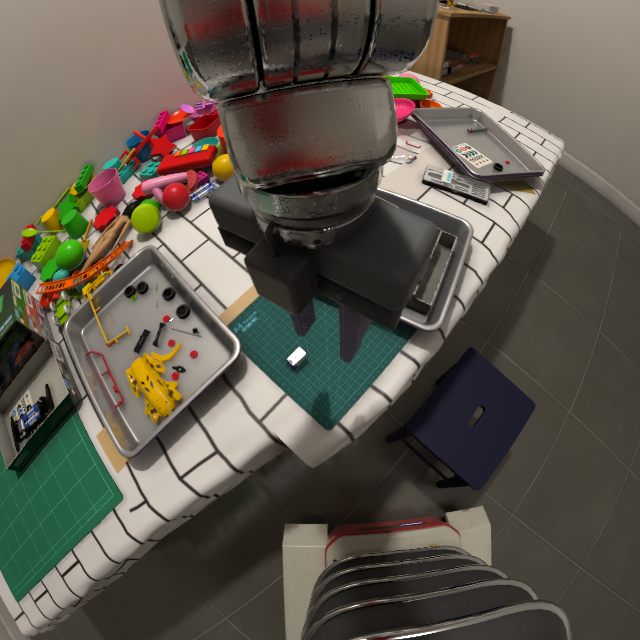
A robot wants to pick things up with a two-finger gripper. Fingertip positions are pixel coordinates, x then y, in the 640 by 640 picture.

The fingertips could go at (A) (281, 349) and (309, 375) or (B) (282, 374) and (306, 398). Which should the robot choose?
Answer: A

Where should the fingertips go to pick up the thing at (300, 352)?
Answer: [[286, 350], [307, 370]]

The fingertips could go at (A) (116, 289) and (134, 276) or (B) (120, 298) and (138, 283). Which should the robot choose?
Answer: B

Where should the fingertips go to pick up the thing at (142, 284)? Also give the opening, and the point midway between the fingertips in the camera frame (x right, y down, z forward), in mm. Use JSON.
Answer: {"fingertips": [[123, 300], [151, 281]], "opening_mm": 66, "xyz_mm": [-336, -54, 515]}

